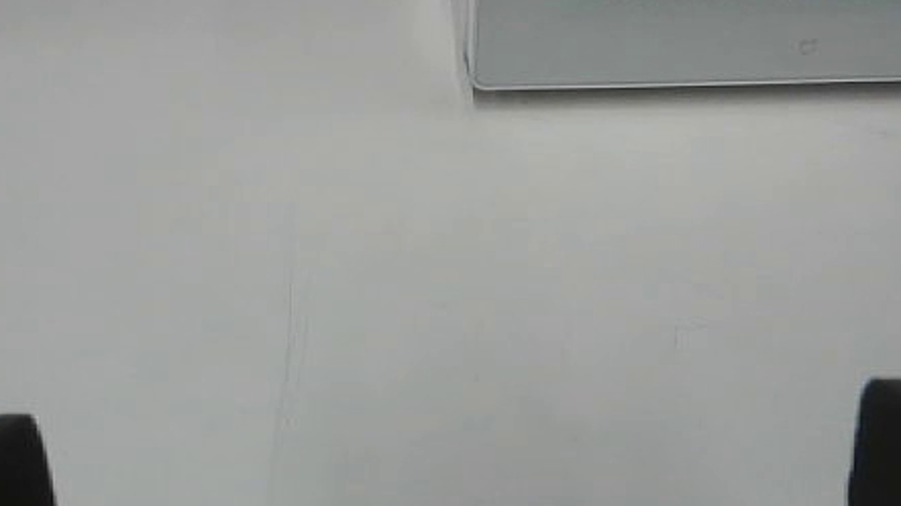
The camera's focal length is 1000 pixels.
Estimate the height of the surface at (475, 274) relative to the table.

0.0 cm

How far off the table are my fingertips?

26.1 cm

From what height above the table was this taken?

37.3 cm

